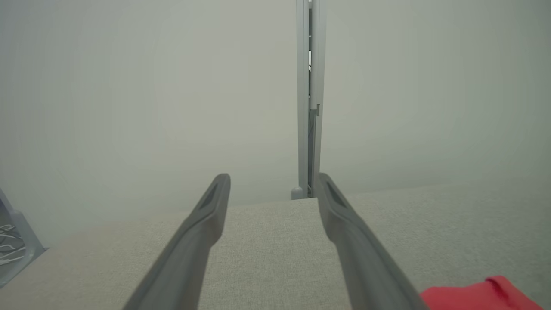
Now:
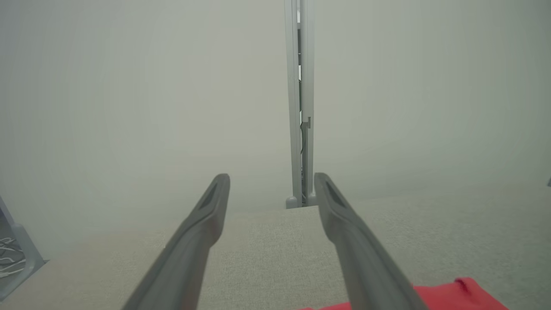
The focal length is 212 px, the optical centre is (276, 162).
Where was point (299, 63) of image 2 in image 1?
[310, 49]
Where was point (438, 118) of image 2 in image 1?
[451, 109]
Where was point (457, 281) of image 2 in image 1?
[488, 280]
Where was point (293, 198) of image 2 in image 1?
[299, 188]
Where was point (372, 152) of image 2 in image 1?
[382, 143]
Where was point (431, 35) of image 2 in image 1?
[449, 20]
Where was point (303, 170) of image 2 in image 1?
[309, 158]
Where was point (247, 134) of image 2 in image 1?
[253, 122]
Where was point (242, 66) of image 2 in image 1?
[248, 49]
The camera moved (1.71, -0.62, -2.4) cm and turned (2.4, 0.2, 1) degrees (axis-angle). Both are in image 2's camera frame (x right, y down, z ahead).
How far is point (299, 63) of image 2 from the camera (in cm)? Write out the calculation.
Match in image 1: (310, 49)
Lens distortion: small
With the camera's turn undone = (310, 49) rotated by (-2.4, -0.2, -1) degrees = (307, 60)
Shift in x = 307 − 299 = 8 px, too small to triangulate
Depth ≈ 64.4 cm
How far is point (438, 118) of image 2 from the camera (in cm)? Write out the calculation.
Match in image 1: (451, 109)
Lens distortion: small
With the camera's turn undone = (451, 109) rotated by (-2.4, -0.2, -1) degrees = (447, 115)
Shift in x = 447 − 438 = 9 px, too small to triangulate
Depth ≈ 70.3 cm
